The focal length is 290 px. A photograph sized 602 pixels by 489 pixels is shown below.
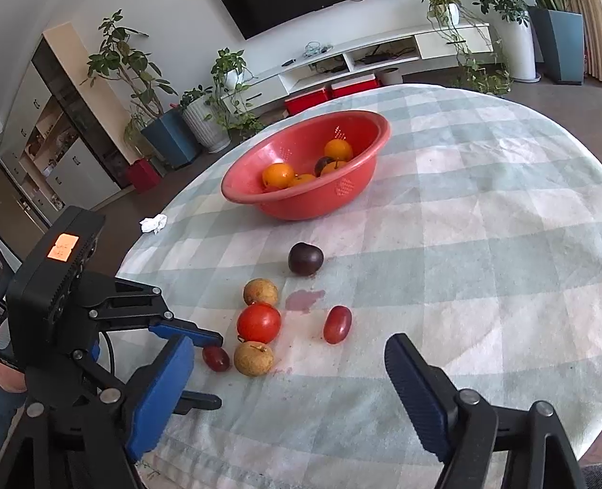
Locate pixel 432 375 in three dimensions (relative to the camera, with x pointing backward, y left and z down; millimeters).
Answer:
(-83, -44, 42)

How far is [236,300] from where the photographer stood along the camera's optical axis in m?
0.268

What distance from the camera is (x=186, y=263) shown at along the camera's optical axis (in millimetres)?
347

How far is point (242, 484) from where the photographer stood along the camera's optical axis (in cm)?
13.2

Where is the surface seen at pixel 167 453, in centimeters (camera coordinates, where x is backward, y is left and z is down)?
(-16.2, 10.0, 15.7)

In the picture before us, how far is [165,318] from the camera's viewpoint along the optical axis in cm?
21.1

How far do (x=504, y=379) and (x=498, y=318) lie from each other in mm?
42

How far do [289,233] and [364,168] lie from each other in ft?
0.337

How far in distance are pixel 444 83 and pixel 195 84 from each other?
206.3 centimetres

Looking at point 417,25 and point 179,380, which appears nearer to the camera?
point 179,380

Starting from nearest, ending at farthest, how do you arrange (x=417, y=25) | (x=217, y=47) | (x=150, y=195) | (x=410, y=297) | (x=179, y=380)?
(x=179, y=380)
(x=410, y=297)
(x=417, y=25)
(x=217, y=47)
(x=150, y=195)

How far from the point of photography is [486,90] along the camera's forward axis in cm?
133.0

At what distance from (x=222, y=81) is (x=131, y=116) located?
3.885 ft

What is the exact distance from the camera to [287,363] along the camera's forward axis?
19.7 cm

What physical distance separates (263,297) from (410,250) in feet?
0.407

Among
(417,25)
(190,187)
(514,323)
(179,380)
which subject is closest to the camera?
(179,380)

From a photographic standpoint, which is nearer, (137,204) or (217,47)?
(217,47)

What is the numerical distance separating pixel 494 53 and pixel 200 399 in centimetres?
221.0

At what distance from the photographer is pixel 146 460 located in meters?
0.161

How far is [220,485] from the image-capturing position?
134 millimetres

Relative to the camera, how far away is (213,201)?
44.1cm

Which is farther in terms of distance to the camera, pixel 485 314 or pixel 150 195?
pixel 150 195

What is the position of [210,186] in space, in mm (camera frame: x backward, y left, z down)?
(-489, 158, -104)
